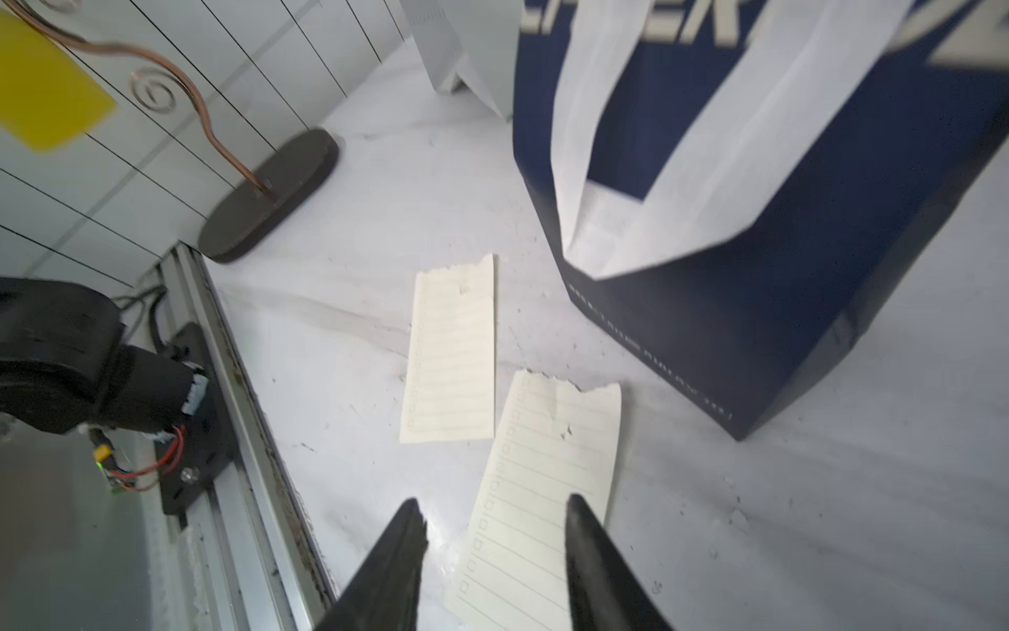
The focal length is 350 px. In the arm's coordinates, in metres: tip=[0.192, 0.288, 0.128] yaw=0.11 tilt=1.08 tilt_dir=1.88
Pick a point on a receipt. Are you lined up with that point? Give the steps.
Receipt: at (551, 447)
Spot straight below the gripper: (565, 539)
Offset right in the image ≈ -0.003 m
Offset up in the image ≈ 0.043 m
Image right, in the arm's axes = (cos(yaw), sin(yaw)) = (cos(0.11), sin(0.11)) = (0.994, 0.110)
Image up, in the arm's axes = (-sin(yaw), cos(yaw)) = (-0.110, 0.994)
Move = offset right × image right + offset up × image up = -0.003 × (0.994, 0.110) + 0.043 × (-0.110, 0.994) = (-0.008, 0.042) m
Target = tip + move = (0.192, 0.288) + (-0.008, 0.042) = (0.184, 0.330) m
Length of the move = √((-0.008)² + 0.042²) = 0.043 m
Lined up (within 0.02 m)? 0.043 ≥ 0.02, so no
